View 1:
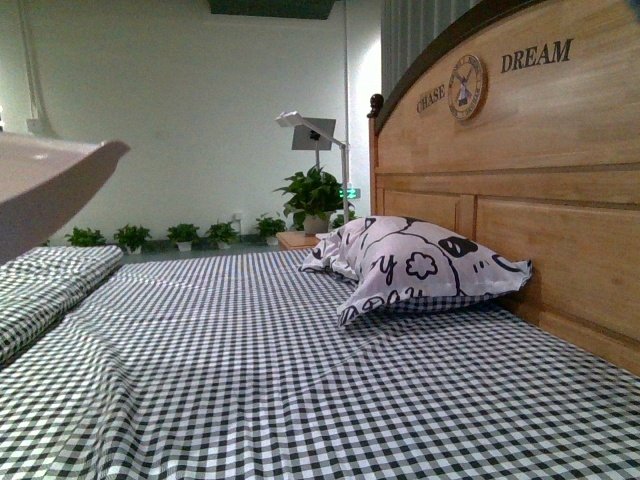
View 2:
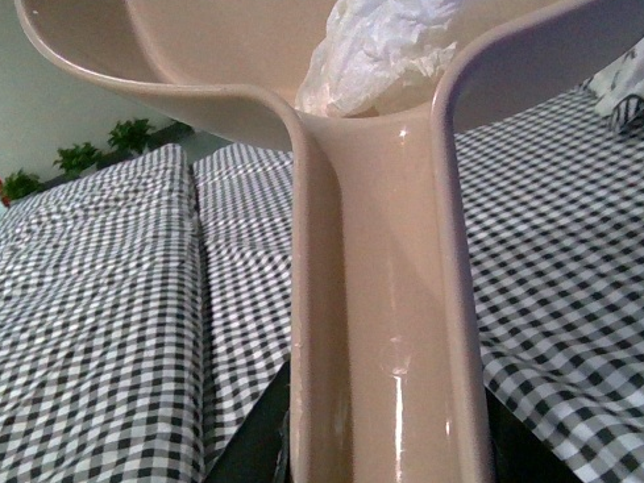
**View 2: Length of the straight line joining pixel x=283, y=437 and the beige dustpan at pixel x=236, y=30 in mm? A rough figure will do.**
170 mm.

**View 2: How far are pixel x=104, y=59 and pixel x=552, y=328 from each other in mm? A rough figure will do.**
428 mm.

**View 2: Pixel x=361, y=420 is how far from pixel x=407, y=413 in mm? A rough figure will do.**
8 mm.

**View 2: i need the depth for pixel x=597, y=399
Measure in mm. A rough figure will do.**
392 mm.

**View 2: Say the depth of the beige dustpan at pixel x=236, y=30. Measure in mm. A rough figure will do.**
204 mm.

